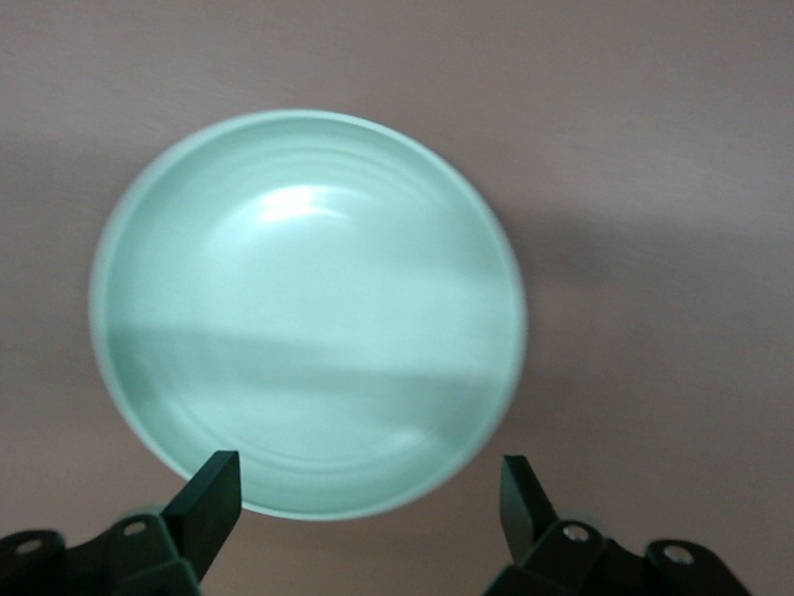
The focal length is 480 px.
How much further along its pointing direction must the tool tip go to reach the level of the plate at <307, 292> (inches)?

3.3 in

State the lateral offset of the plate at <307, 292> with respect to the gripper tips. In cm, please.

left: 3.7 cm

